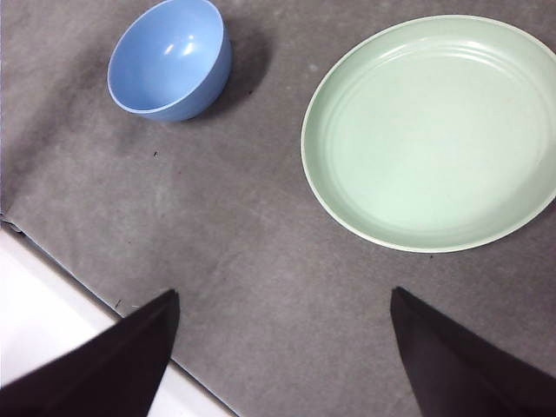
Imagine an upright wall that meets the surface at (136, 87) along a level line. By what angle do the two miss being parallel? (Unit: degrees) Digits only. 33
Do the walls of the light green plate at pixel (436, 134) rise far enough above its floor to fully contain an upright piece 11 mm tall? yep
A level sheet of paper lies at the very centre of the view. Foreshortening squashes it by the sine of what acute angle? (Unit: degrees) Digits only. 62
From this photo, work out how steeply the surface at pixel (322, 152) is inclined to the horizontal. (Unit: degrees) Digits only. 38
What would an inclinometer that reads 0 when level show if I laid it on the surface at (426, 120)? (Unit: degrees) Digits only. 1
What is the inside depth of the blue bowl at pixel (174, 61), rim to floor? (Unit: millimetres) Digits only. 53
